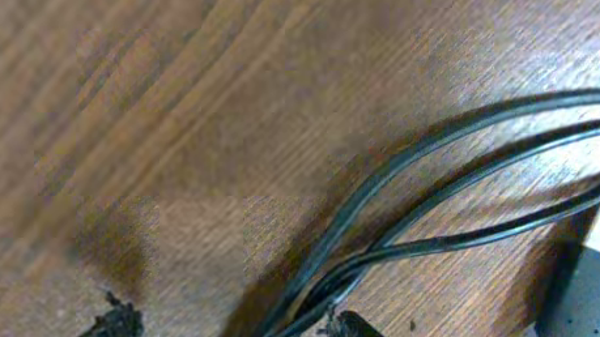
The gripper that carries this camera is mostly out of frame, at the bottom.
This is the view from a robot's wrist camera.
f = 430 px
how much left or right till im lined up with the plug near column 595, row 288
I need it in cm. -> 9 centimeters to the right
